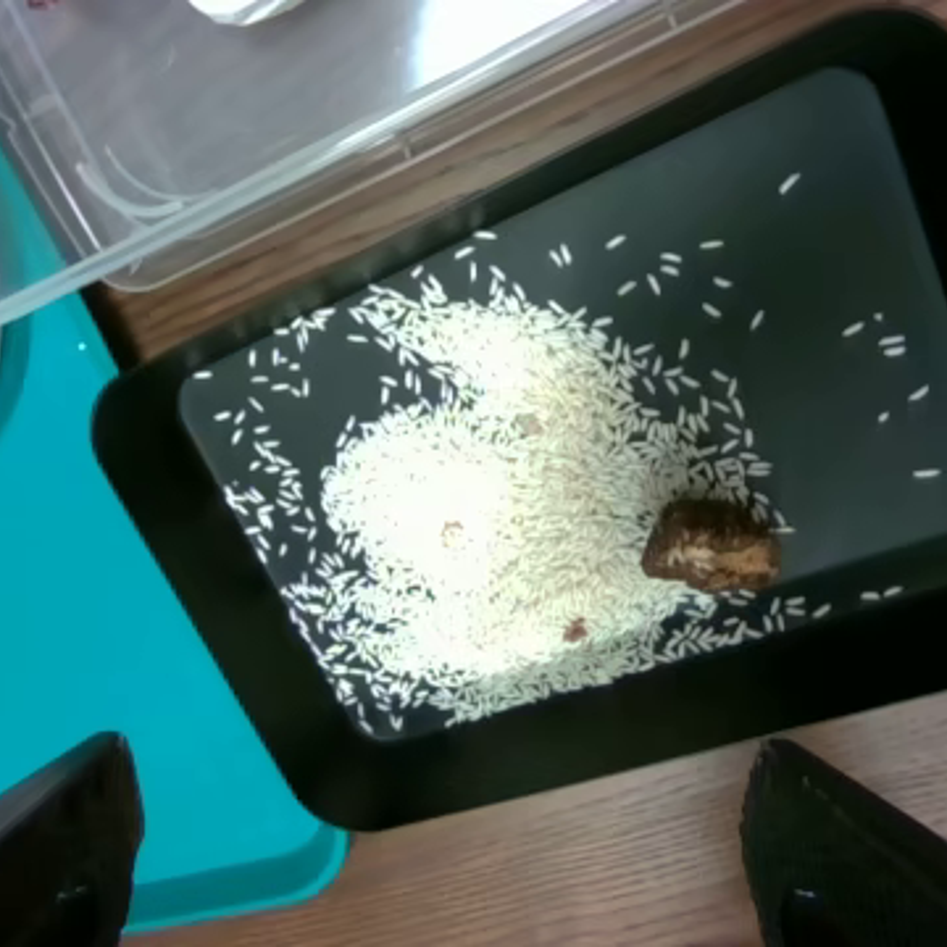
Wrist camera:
jaw alignment to the black tray located at (885, 238) ... Right by 0.13 m, up by 0.03 m
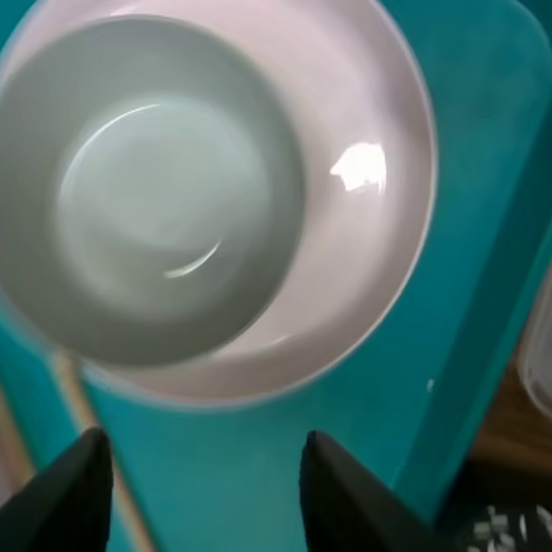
jaw alignment to the white plate located at (325, 46) ... Right by 0.05 m, up by 0.07 m
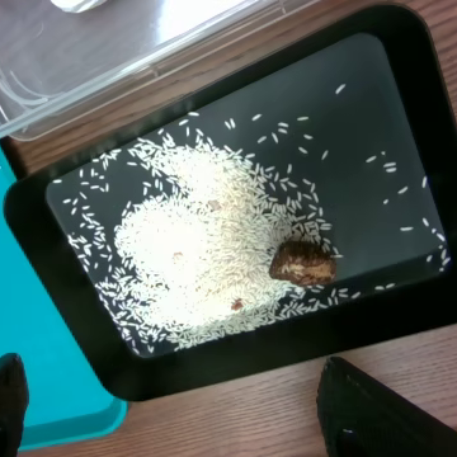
jaw alignment to the black tray located at (372, 50) ... Right by 0.12 m, up by 0.07 m
